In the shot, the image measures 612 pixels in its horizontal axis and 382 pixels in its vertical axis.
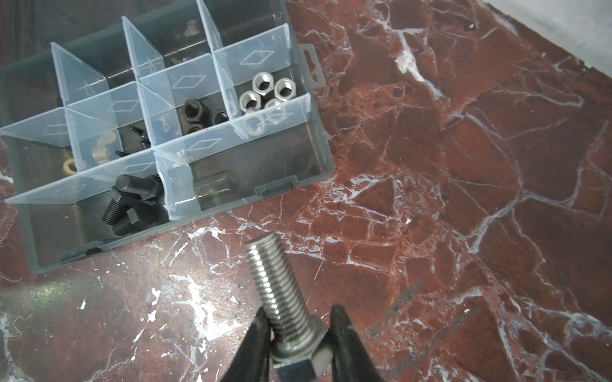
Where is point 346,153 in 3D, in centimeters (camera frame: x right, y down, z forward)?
(5.3, -4.1, 24.0)

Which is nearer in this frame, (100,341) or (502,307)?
(502,307)

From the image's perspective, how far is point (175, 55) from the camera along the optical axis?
0.26 meters

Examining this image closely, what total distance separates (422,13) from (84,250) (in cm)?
41.8

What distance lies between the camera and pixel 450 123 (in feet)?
0.77

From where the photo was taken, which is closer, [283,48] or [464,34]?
[283,48]

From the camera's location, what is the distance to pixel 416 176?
0.768 feet

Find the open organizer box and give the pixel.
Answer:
[319, 149]

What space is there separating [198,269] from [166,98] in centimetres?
17.8

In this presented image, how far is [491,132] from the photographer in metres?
0.23

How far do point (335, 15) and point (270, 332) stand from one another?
0.30 m

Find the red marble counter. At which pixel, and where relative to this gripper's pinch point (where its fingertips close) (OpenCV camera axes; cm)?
(463,165), offset (17.9, -7.8, 13.8)

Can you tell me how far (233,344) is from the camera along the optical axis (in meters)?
0.23

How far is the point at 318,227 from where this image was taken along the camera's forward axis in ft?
0.78

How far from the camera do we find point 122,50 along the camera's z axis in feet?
0.77

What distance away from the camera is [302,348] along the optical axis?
0.227ft

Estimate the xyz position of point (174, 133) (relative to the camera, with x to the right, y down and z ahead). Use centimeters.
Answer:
(-13.4, -6.0, 23.4)

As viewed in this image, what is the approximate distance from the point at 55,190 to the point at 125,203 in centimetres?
5.4
